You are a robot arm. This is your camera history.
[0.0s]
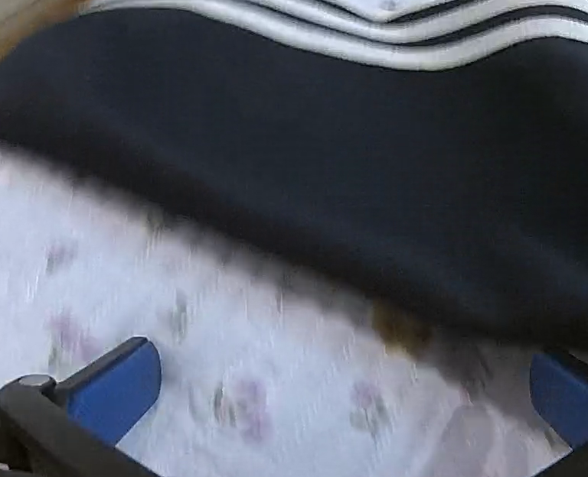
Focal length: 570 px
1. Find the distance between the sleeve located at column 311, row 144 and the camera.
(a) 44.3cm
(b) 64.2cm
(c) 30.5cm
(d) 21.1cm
d
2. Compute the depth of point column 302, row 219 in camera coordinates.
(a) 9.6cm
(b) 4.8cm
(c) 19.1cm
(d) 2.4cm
c
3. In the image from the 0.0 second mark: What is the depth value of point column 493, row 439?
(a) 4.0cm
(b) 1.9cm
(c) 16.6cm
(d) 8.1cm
c
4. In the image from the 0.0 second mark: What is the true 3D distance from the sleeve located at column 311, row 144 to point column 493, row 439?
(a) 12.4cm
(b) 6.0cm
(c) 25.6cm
a
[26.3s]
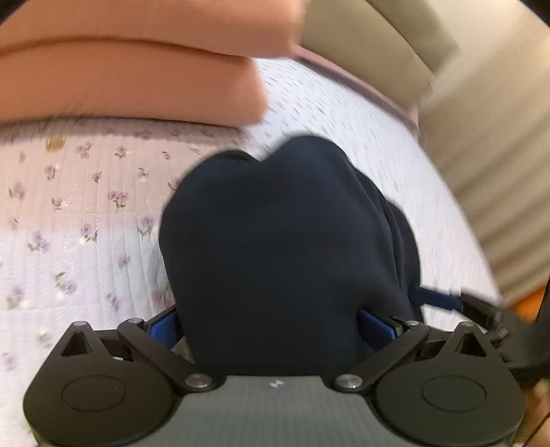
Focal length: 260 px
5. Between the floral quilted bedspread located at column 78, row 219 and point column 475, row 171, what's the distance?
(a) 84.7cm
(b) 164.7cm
b
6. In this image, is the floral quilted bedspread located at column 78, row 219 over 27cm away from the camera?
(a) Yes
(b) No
b
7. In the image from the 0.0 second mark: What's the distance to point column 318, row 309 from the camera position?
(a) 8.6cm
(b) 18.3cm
b
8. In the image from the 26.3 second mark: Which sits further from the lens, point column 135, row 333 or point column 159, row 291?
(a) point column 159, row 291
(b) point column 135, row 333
a
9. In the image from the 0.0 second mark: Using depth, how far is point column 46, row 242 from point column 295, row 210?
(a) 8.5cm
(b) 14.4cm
a
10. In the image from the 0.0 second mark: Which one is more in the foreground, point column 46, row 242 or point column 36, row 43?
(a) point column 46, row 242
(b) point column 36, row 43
a
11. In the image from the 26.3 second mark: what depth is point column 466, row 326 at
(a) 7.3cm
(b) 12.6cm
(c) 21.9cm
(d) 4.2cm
a
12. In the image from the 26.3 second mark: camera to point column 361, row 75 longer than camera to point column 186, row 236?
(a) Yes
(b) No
a
